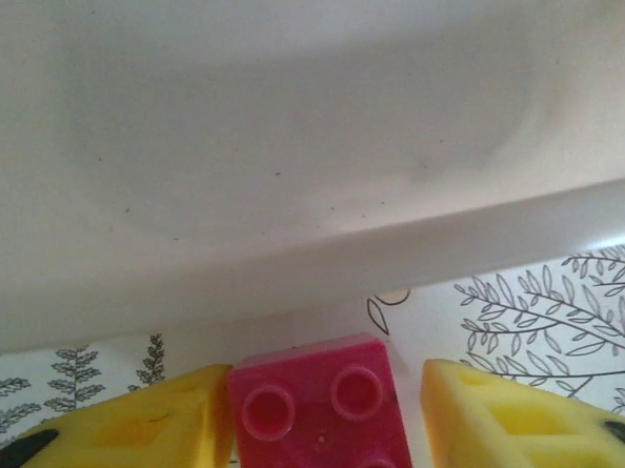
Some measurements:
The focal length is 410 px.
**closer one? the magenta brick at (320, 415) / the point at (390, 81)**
the magenta brick at (320, 415)

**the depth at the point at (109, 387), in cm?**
9.7 centimetres

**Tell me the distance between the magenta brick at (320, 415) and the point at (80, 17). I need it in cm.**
11.4 centimetres

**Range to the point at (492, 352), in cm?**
9.7 centimetres

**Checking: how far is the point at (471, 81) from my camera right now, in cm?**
10.3 centimetres

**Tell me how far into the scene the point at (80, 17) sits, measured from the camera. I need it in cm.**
10.7 centimetres

